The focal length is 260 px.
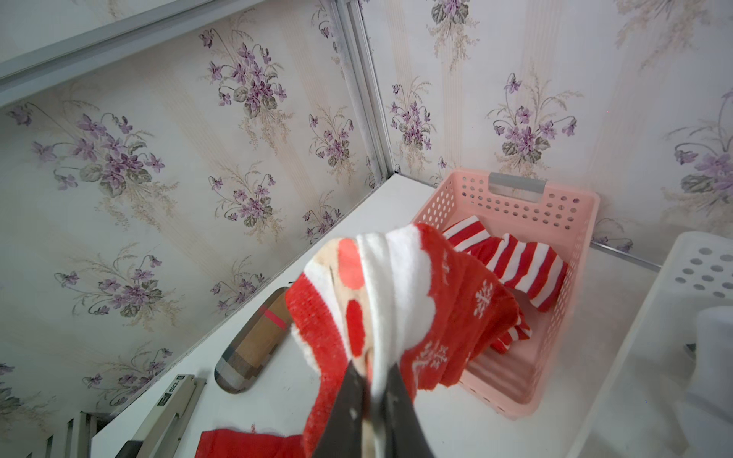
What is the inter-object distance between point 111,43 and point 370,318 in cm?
42.8

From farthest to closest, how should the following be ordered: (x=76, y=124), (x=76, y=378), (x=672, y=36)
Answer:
1. (x=76, y=378)
2. (x=76, y=124)
3. (x=672, y=36)

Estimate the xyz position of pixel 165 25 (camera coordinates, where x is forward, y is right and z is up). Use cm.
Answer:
(31.8, -25.3, 23.4)

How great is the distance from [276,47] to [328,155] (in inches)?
8.19

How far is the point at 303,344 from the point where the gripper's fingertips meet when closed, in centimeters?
2.7

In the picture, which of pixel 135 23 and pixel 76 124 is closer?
pixel 135 23

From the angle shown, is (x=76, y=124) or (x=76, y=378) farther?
(x=76, y=378)

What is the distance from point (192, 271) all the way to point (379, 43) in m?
0.534

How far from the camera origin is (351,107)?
0.576 m

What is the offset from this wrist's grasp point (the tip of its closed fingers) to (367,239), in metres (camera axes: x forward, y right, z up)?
(0.004, -0.001, 0.046)

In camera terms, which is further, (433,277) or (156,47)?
(156,47)

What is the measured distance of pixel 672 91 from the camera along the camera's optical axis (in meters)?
0.270

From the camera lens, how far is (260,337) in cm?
39.1

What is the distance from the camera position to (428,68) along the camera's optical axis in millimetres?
453

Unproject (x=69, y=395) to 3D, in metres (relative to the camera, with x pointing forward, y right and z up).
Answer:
(0.413, -0.483, -0.252)

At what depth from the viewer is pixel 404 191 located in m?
0.592

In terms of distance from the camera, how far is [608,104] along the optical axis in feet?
1.026

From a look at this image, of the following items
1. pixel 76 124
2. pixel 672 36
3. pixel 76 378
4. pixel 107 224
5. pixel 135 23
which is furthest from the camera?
pixel 76 378

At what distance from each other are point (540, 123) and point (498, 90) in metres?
0.078

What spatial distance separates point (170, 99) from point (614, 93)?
0.586 meters

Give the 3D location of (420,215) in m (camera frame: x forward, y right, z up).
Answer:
(0.408, 0.082, 0.018)

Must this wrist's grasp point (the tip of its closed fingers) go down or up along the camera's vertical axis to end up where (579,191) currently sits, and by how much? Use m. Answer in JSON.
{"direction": "up", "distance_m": 0.096}

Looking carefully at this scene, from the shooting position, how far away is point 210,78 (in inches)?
15.57

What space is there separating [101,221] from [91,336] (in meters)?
0.184

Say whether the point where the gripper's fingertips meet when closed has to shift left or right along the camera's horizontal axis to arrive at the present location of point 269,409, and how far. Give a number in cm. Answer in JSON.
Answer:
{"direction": "left", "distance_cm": 13.6}

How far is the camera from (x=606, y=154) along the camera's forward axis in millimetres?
340

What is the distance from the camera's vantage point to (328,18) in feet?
1.560
